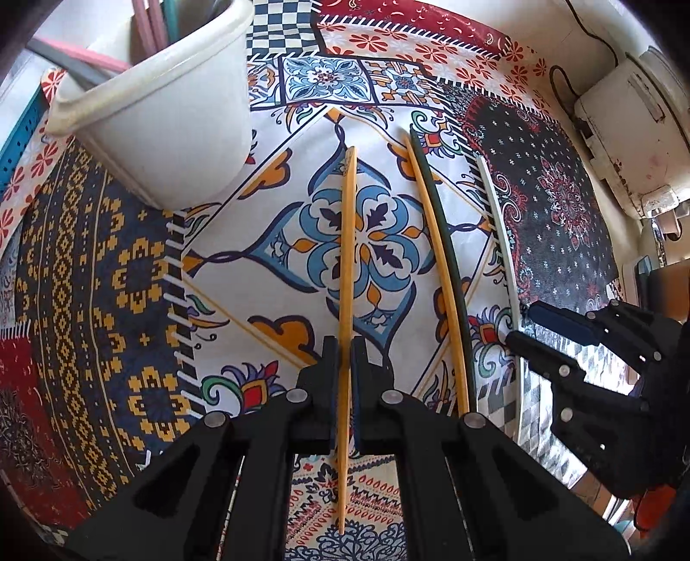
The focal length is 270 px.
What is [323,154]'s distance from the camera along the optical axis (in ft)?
0.48

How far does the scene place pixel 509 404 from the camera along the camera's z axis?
141 millimetres

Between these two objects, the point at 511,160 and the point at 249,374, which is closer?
the point at 249,374

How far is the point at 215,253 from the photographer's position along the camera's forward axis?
0.12 meters

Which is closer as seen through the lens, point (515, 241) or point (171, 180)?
point (171, 180)

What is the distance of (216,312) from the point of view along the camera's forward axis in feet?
0.39

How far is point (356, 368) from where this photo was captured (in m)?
0.09

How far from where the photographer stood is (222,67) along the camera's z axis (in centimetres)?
6.4

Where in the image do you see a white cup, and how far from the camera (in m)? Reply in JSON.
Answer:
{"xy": [173, 112], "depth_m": 0.062}

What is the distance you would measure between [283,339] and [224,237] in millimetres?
60

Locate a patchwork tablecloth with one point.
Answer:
(108, 268)

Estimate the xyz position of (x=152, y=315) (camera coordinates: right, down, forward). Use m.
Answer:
(-0.100, 0.019, 0.110)

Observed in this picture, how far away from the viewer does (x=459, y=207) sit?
159 mm

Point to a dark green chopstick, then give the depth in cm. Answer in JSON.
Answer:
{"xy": [453, 267], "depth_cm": 14.3}

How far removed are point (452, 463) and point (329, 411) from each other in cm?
4.1

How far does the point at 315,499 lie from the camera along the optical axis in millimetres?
108

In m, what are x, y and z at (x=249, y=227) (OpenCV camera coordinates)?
(-0.049, -0.026, 0.128)

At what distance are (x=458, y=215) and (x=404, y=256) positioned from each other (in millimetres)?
51

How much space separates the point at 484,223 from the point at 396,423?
5.75 inches

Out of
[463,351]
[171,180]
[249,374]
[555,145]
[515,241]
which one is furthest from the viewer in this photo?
[555,145]
